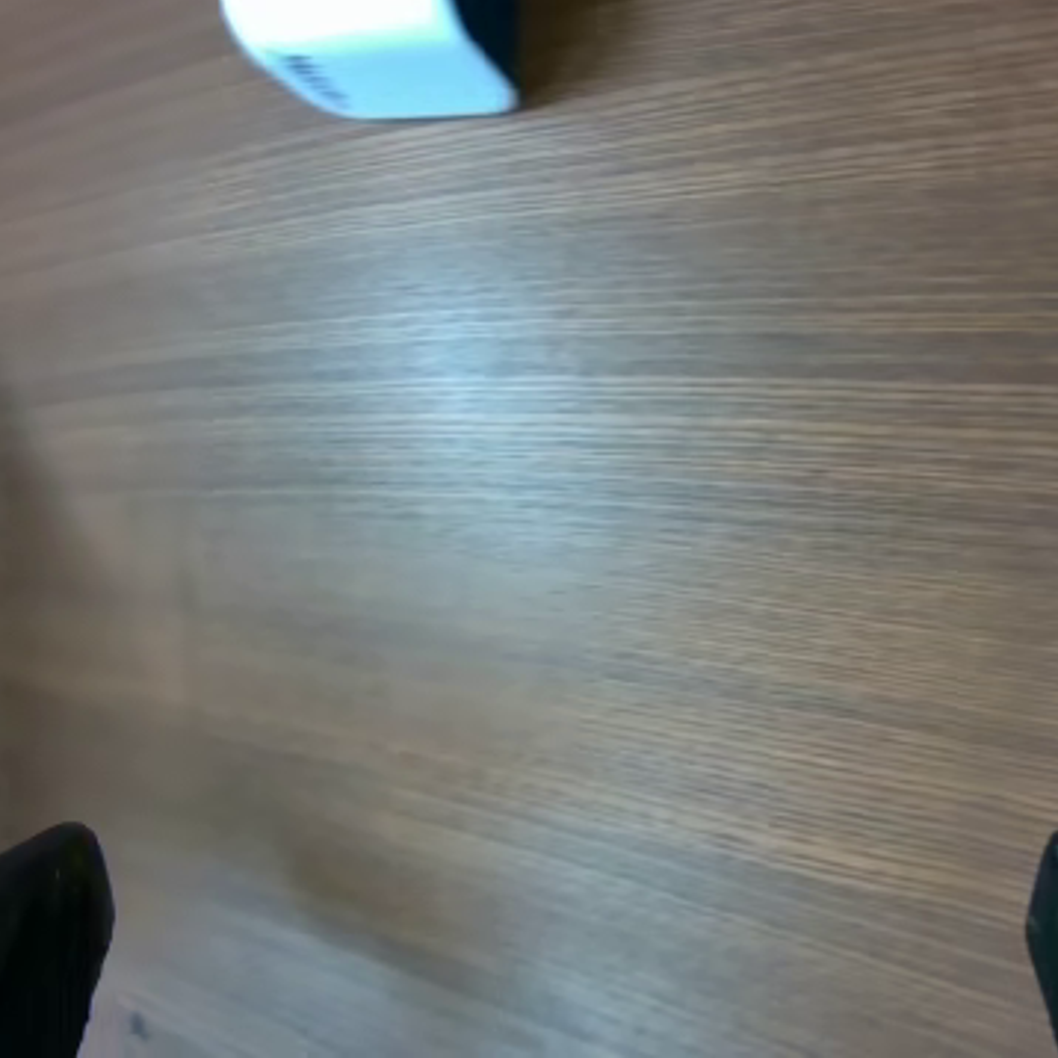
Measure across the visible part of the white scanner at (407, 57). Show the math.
Real size ≈ 9.3 cm
Opposite edges: (249, 57), (518, 57)
Apparent size = 518 − 249 = 269 px
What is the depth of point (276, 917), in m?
0.409
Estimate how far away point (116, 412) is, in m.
0.444
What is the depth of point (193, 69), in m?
0.409
